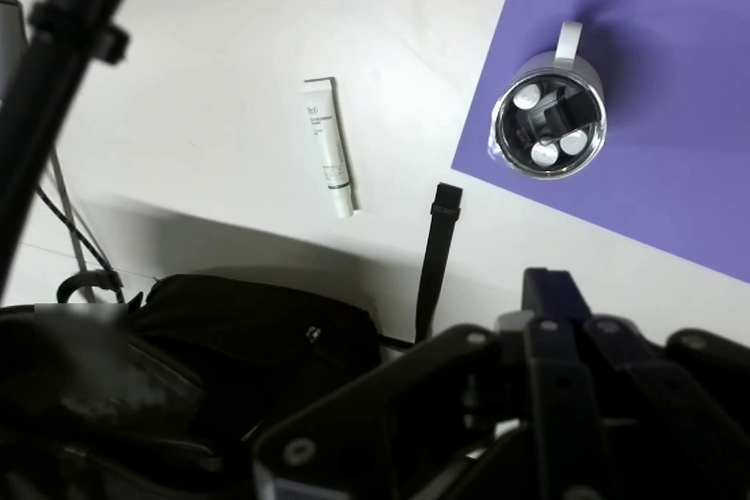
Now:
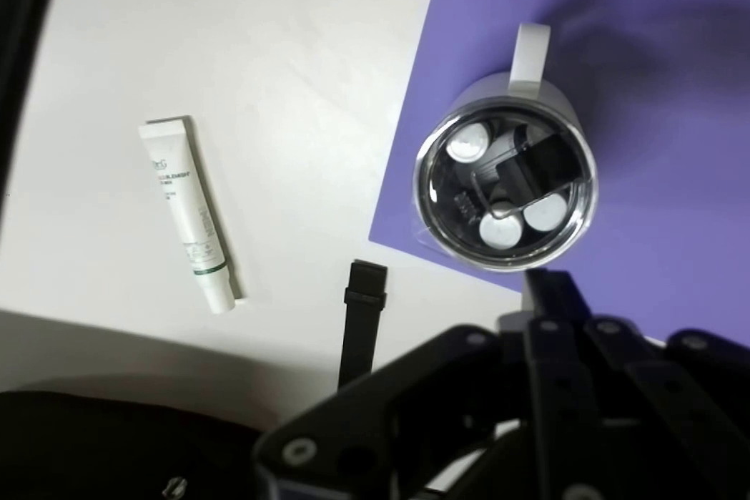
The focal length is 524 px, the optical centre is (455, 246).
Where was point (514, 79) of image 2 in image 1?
[558, 56]
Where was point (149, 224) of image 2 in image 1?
[297, 153]
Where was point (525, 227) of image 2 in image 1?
[560, 152]
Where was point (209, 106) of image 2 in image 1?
[347, 70]
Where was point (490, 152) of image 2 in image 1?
[541, 102]
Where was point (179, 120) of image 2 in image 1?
[327, 80]
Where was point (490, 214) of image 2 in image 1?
[538, 143]
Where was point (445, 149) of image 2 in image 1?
[512, 100]
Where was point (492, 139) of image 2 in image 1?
[543, 94]
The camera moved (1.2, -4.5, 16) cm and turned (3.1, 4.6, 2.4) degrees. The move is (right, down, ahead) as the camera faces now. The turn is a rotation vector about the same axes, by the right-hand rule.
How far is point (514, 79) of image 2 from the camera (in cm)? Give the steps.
In image 1: (558, 56)
Lens distortion: small
Corrected for the turn = (558, 56) rotated by (-3.1, -4.6, -2.4) degrees = (506, 86)
Parallax in x = 506 − 514 = -8 px, too small to triangulate
Estimated depth ≈ 23.6 cm
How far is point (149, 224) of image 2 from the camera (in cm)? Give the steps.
In image 1: (297, 153)
Lens distortion: small
Corrected for the turn = (297, 153) rotated by (-3.1, -4.6, -2.4) degrees = (248, 187)
Parallax in x = 248 − 149 = 99 px
Pixels from centre = 248 − 455 = -207 px
Depth = (focal length × move right − pixels from centre × move ahead) / parallax = (524 × 1.2 − (-207) × 16) / 99 = (628.8 − (-3312)) / 99 = 3940.8 / 99 = 39.8 cm
